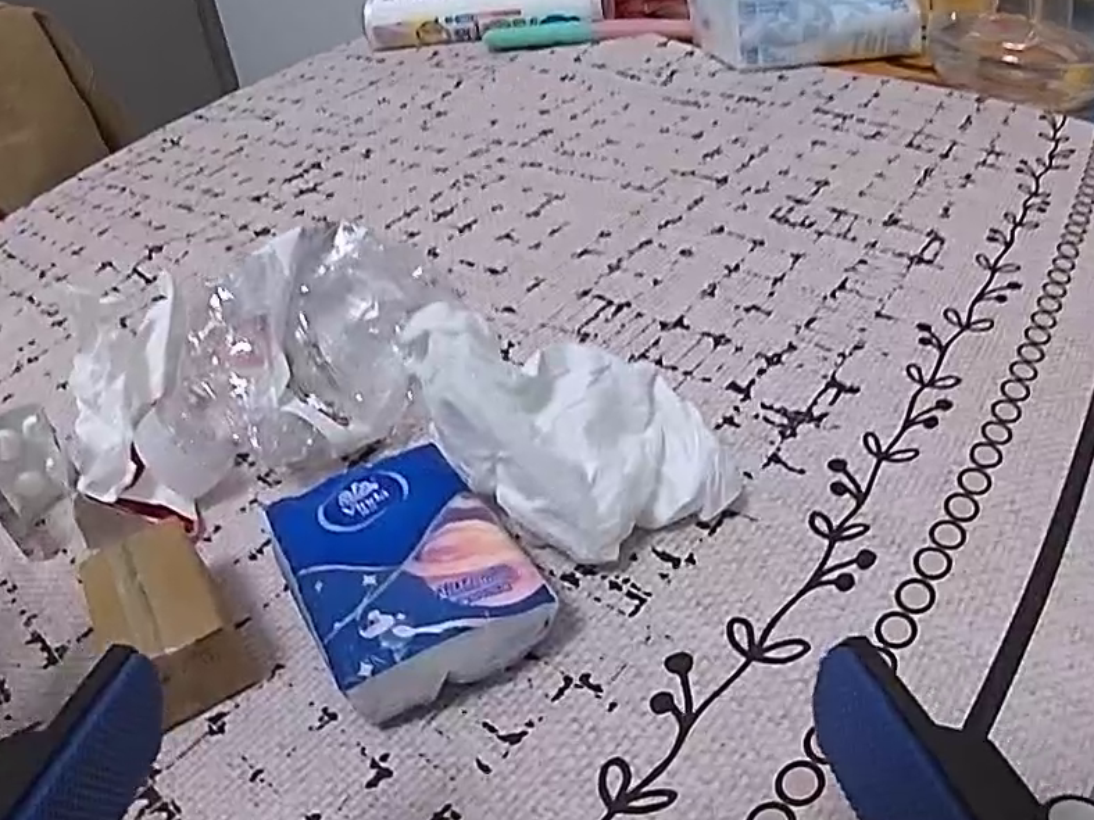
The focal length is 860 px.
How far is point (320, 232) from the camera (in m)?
0.271
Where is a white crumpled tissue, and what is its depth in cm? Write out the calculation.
Pixel: (582, 448)
Endpoints: (437, 304), (666, 526)
Apparent size = √((666 − 437)² + (526 − 304)²) = 319 px
Real size ≈ 8.2 cm
Depth = focal length × real size ÷ apparent size = 860 × 8.2 ÷ 319 = 22.1 cm
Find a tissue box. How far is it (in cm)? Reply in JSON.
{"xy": [804, 4], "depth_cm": 45.7}
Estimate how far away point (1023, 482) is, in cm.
20.6
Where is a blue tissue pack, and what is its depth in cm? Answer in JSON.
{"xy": [415, 580], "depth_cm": 19.3}
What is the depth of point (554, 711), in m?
0.185
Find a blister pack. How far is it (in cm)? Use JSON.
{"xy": [22, 476], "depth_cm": 25.9}
